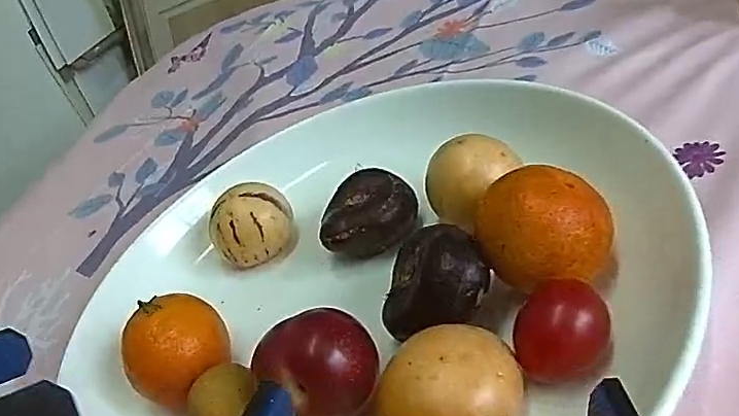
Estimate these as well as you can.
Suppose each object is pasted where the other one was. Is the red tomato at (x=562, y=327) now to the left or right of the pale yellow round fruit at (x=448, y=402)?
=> left
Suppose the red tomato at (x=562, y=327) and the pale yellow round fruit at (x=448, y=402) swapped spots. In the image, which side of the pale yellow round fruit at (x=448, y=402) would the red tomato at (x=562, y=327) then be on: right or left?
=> left
